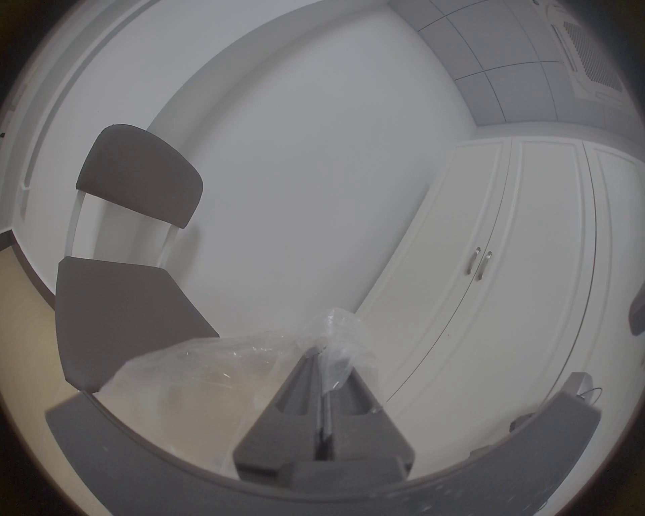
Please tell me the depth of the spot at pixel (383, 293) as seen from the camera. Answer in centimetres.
76.7 cm

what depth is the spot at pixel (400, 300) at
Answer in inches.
26.7 in

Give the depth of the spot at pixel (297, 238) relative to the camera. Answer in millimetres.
834 mm

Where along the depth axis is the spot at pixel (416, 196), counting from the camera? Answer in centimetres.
105.1 cm

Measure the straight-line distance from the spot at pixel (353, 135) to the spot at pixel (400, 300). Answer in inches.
33.1 in

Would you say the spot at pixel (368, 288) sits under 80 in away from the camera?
yes

